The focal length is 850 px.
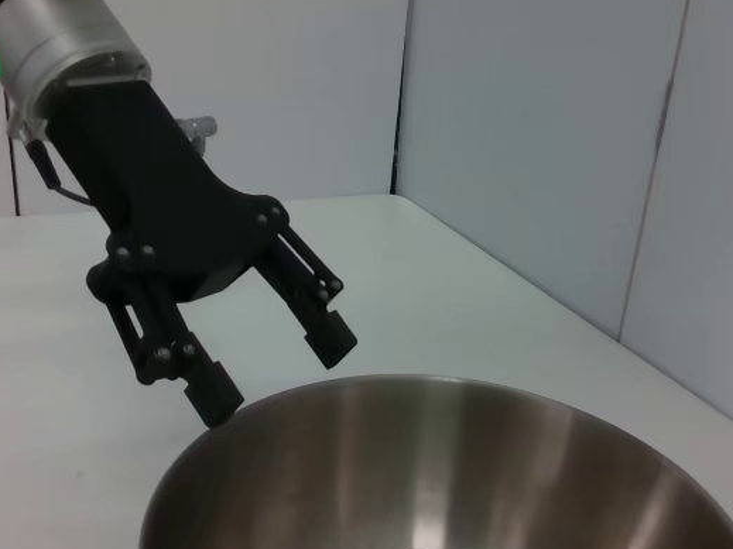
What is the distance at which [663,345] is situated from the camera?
2.047 feet

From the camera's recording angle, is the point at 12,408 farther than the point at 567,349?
No

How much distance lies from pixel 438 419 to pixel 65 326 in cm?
33.5

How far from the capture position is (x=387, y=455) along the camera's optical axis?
1.336ft

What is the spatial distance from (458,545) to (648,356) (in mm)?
300

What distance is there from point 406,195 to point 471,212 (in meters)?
0.140

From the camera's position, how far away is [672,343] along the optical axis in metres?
0.614

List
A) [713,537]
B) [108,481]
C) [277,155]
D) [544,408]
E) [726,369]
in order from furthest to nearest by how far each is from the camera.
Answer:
[277,155], [726,369], [108,481], [544,408], [713,537]

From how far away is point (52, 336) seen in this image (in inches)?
24.02

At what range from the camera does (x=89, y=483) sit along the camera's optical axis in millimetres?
462

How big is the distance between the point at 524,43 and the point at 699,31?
0.204 m

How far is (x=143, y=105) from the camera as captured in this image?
34.1 cm

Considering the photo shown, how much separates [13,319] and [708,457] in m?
0.486

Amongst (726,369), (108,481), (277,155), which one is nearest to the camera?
(108,481)

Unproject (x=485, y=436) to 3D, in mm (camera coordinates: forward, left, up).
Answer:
(405, -56, -77)

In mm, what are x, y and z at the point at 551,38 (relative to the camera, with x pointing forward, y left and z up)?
(702, -150, 192)

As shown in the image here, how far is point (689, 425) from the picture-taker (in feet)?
1.856

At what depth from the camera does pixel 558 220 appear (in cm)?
72.1

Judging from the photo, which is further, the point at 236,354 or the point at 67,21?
the point at 236,354

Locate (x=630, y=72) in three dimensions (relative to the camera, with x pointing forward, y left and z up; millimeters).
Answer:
(620, -189, 145)

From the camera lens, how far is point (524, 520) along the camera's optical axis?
1.291ft

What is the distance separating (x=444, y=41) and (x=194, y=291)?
1.952ft

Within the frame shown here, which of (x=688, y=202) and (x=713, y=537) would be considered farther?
(x=688, y=202)
